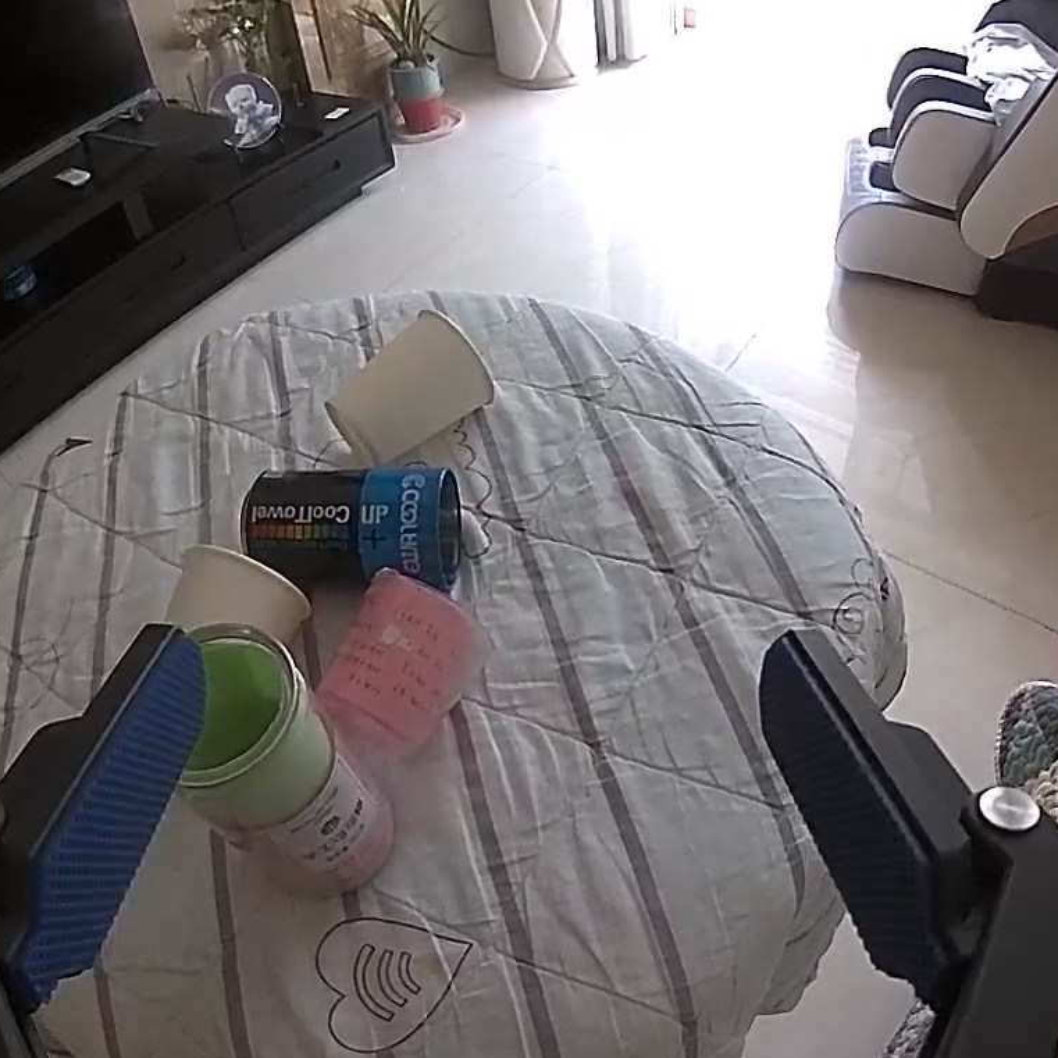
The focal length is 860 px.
If an ultrasonic sensor beside the lens pinged both, which echo would return last: the white paper cup at <412, 381> or the green-lidded pink jar? Answer in JSON.
=> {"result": "the white paper cup"}
Suppose a cable pulls the white paper cup at <412, 381> and the green-lidded pink jar toward the lens at the same speed. Does the white paper cup at <412, 381> arrive first? Answer in JSON.
=> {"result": "no"}
If the image centre were the origin and the x-axis pointed left, would the green-lidded pink jar's x value be negative or positive? Answer in JSON.
=> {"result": "positive"}
